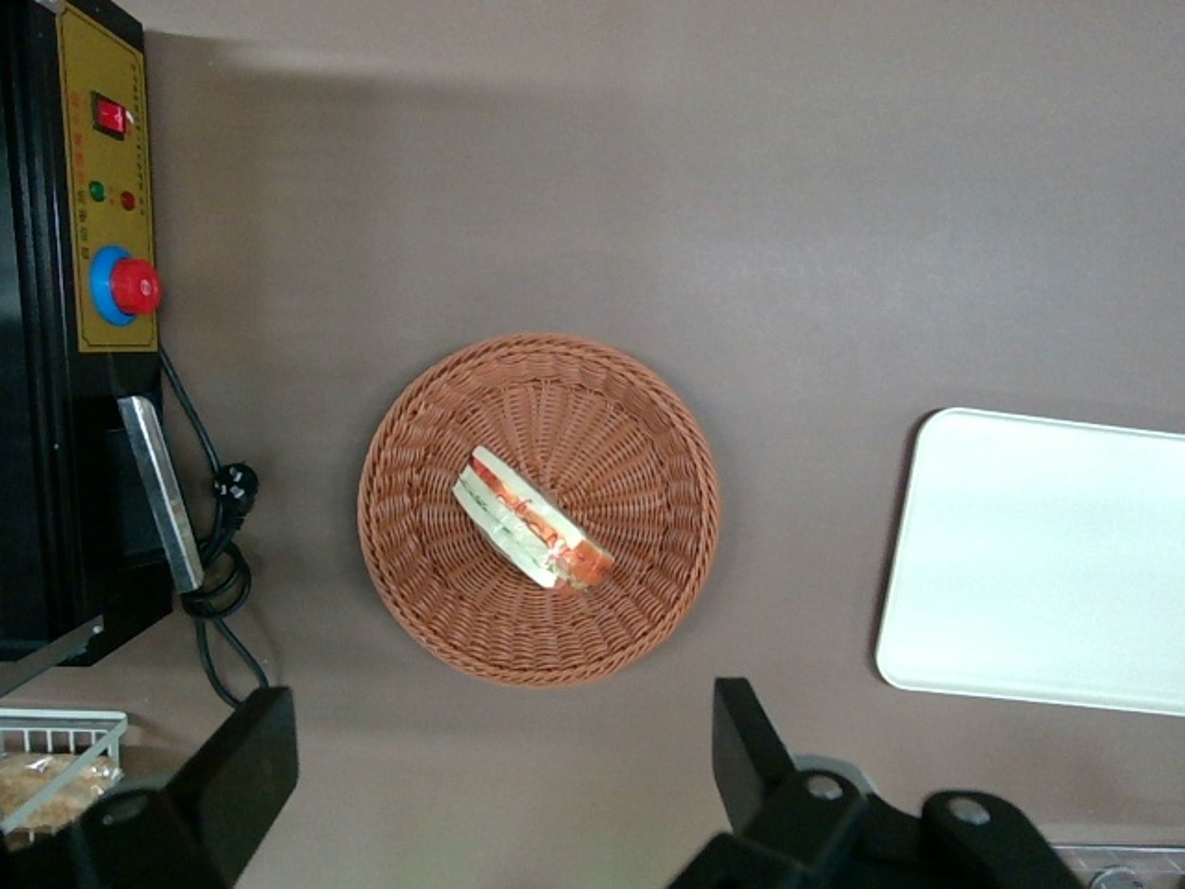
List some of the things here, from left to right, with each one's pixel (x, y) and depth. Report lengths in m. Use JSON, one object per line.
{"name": "black control box", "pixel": [80, 291], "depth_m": 0.499}
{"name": "white wire basket", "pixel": [87, 736], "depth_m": 0.649}
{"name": "round wicker basket", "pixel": [591, 426], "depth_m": 0.620}
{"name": "white rectangular tray", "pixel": [1037, 560], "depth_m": 0.659}

